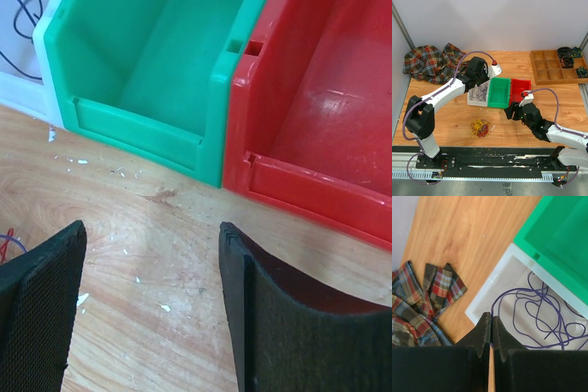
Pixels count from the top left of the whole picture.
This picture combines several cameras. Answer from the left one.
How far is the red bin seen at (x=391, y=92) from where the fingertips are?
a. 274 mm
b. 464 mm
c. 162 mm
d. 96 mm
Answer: c
